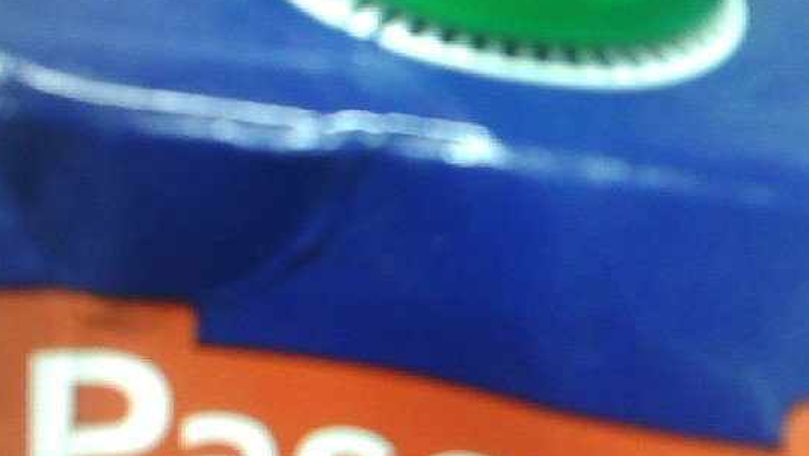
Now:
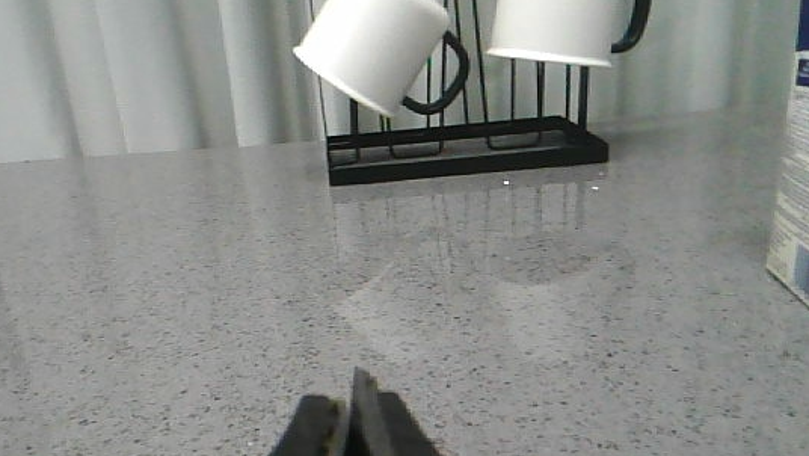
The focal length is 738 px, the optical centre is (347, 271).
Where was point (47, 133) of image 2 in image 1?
out of view
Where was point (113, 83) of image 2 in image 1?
out of view
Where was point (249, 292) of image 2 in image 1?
out of view
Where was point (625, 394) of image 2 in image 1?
out of view
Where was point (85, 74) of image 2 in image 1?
out of view
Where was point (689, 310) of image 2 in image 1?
out of view
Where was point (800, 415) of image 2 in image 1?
out of view
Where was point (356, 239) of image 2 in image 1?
out of view
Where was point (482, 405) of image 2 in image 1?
out of view
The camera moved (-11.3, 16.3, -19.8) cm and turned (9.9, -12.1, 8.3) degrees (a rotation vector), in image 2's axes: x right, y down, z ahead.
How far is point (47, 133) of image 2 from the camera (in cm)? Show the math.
Same point in image 1: out of view, so can't triangulate
Estimated depth: about 77.3 cm
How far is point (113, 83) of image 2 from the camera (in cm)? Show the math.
Same point in image 1: out of view, so can't triangulate
Estimated depth: about 75.3 cm
